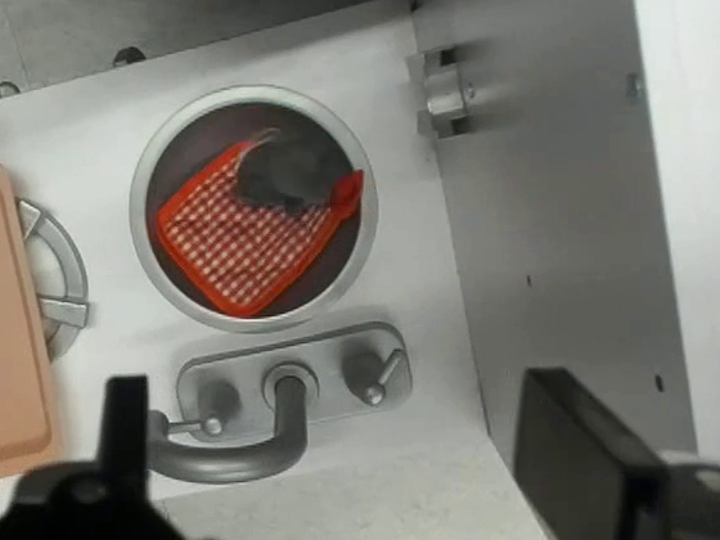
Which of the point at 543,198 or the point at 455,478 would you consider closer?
the point at 543,198

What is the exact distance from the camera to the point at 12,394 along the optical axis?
0.618m

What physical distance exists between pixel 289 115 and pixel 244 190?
5.8 centimetres

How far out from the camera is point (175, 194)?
0.628 metres

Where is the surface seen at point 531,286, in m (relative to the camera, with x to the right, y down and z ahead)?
(0.071, 0.007, 0.422)

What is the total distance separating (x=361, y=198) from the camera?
0.630 metres

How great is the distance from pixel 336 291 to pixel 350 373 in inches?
2.28

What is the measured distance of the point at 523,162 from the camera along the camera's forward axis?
389 mm

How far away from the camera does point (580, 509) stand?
15.3 centimetres

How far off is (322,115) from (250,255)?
105 millimetres

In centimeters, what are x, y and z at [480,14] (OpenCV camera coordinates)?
(4.7, -10.5, 41.3)

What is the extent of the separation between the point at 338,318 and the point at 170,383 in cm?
12.6

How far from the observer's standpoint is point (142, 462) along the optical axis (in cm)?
12.7

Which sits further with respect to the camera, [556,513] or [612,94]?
[612,94]

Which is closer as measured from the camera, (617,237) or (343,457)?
(617,237)

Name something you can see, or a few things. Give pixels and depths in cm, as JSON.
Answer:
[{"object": "sink", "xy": [184, 160], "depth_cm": 62.3}]

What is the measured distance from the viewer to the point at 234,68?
2.011 ft

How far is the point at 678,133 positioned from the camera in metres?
0.250
